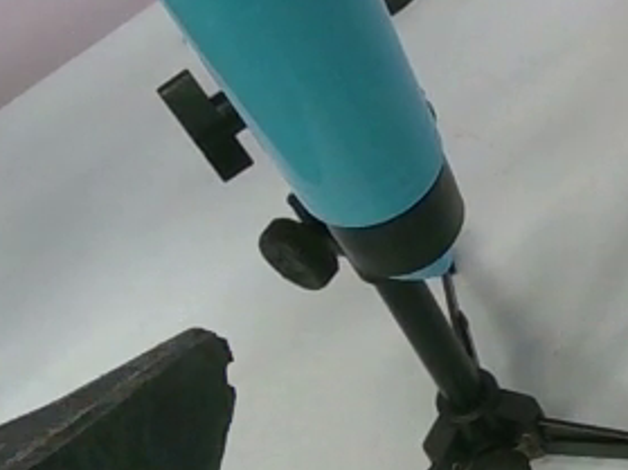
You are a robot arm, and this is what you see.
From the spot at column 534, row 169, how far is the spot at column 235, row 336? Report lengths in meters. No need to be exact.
0.16 m
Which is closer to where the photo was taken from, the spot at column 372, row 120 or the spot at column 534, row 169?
the spot at column 372, row 120
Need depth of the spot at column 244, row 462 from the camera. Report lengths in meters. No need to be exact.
0.42 m
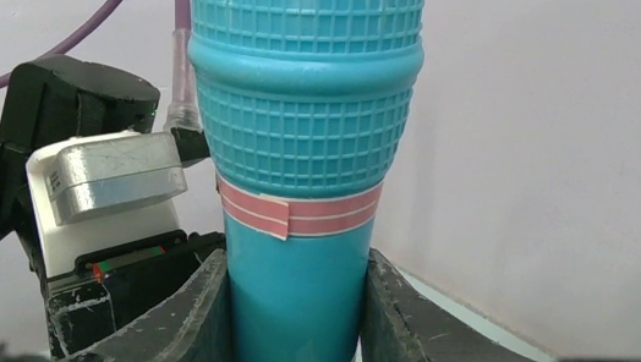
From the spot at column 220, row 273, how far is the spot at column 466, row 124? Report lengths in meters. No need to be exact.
0.69 m
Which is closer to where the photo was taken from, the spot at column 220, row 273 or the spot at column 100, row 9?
the spot at column 220, row 273
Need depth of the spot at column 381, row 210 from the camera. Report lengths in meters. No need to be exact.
0.96 m
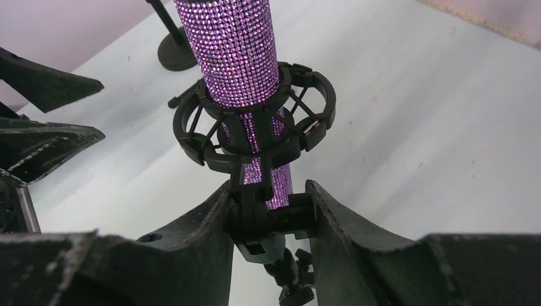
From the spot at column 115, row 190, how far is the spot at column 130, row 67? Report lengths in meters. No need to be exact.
0.27 m
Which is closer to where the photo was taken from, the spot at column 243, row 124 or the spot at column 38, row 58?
the spot at column 243, row 124
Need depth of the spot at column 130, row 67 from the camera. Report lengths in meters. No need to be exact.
0.55 m
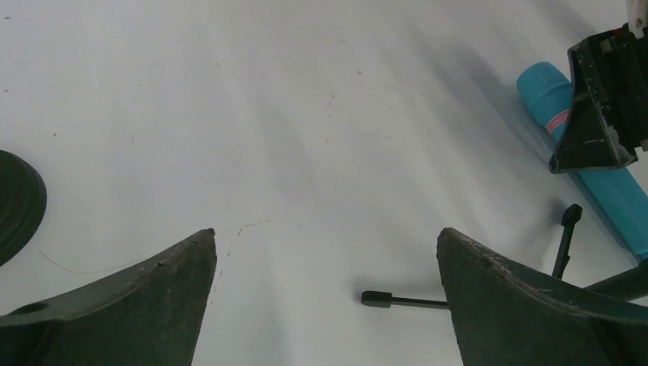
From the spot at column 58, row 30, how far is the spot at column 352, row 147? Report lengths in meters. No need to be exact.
0.32 m
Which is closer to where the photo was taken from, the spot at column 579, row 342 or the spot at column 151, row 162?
the spot at column 579, row 342
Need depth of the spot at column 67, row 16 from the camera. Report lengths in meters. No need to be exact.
0.39 m
